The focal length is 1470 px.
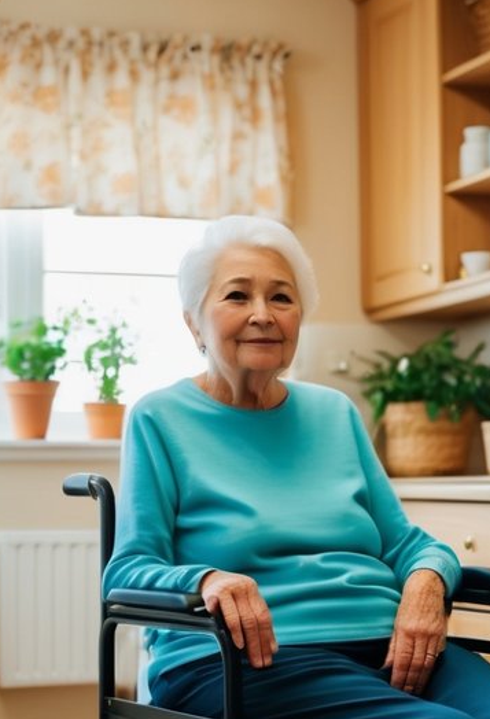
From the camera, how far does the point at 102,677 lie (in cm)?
248

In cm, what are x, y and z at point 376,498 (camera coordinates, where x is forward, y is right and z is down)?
(256, 23, 24)

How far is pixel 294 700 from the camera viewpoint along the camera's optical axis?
2.12 m

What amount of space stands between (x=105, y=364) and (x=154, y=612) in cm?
194

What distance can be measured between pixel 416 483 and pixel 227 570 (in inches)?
52.6

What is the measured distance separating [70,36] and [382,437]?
55.9 inches

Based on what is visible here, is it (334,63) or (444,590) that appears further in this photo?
(334,63)

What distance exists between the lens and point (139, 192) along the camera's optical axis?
412cm

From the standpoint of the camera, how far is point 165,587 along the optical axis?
220 cm

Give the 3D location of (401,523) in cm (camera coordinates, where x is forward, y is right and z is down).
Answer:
(254, 27, 28)

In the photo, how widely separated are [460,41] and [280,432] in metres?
1.93

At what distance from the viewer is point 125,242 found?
13.9 ft

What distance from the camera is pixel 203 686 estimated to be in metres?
2.21

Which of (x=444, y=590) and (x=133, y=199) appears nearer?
(x=444, y=590)

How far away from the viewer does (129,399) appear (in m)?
4.16

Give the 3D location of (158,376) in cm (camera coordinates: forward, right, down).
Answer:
(425, -25, 5)

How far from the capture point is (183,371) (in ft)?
14.1

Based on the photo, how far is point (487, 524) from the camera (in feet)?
10.6

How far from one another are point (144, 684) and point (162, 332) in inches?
75.9

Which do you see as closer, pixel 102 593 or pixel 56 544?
pixel 102 593

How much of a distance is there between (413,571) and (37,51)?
2.24 metres
